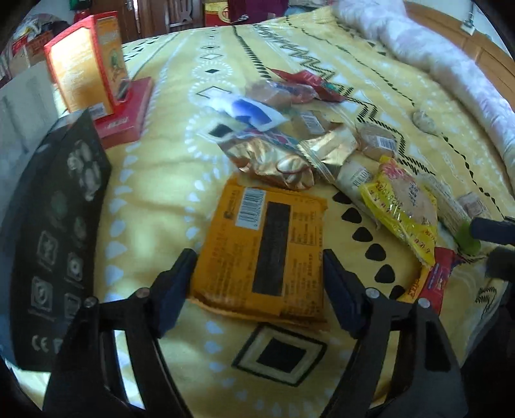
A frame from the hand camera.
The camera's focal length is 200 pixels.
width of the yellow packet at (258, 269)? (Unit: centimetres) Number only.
6.7
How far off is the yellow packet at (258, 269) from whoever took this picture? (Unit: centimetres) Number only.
10.1
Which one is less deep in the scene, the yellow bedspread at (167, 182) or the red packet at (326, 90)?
yellow bedspread
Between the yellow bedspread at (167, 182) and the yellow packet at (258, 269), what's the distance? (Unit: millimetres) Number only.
100
